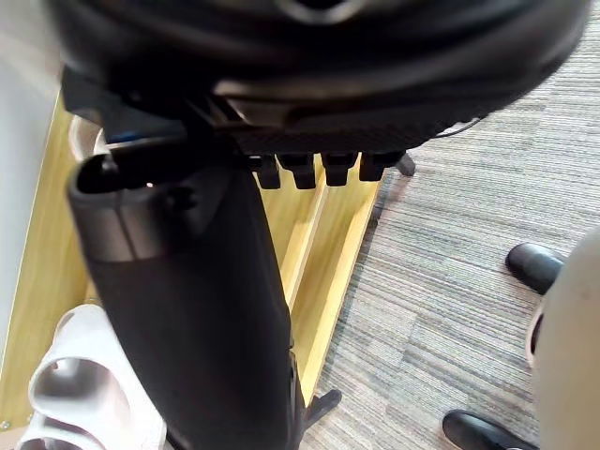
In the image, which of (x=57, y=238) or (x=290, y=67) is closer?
(x=290, y=67)

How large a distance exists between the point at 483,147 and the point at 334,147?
596 mm

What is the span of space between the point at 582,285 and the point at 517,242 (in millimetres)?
405

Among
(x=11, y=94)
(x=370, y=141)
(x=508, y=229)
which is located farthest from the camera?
(x=508, y=229)

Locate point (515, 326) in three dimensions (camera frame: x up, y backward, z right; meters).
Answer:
(-0.172, -0.489, 0.363)

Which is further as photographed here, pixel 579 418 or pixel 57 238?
pixel 57 238

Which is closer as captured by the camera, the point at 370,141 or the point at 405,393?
the point at 370,141

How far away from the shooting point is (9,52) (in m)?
0.28

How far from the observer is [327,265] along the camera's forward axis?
1.936 feet

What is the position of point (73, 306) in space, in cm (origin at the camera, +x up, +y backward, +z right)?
(-9.9, -35.2, -29.1)

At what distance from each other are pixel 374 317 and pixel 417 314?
91 mm

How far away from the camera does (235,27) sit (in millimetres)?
39

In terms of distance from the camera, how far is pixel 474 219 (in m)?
0.54

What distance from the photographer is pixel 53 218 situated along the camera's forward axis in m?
0.34

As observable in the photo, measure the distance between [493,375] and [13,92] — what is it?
78.8 cm

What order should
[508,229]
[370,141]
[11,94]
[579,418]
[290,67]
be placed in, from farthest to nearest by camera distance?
1. [508,229]
2. [11,94]
3. [579,418]
4. [370,141]
5. [290,67]

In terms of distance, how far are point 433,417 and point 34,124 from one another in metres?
0.76

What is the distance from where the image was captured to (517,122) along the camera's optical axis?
519mm

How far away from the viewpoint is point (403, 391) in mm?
571

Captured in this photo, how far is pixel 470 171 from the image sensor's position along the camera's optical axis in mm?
551

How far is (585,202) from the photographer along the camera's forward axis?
1.502 feet

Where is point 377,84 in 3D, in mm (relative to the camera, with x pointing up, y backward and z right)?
(23, -45, 11)

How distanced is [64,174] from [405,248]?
1.880 ft
